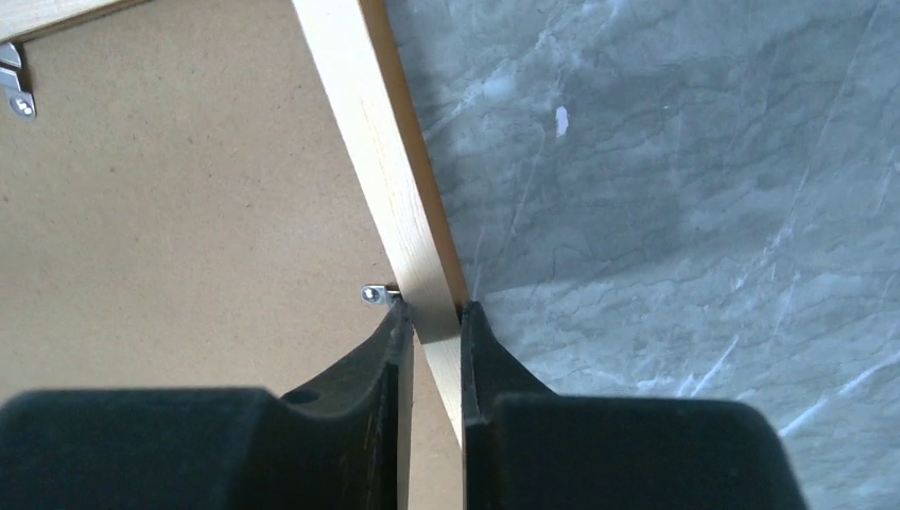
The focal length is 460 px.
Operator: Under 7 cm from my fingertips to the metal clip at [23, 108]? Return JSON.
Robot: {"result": false}
